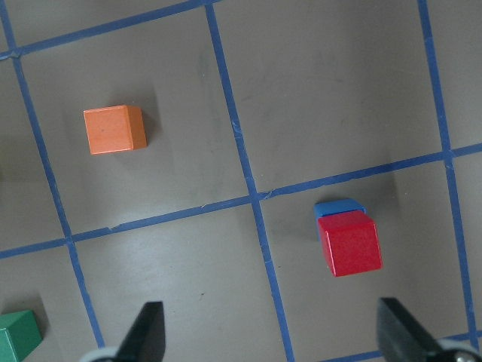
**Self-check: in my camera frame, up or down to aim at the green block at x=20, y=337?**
Down.

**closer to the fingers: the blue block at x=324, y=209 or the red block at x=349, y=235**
The red block.

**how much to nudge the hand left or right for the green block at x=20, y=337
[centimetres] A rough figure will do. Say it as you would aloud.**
Thirty centimetres left.

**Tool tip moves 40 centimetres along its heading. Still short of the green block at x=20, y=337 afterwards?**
Nope.

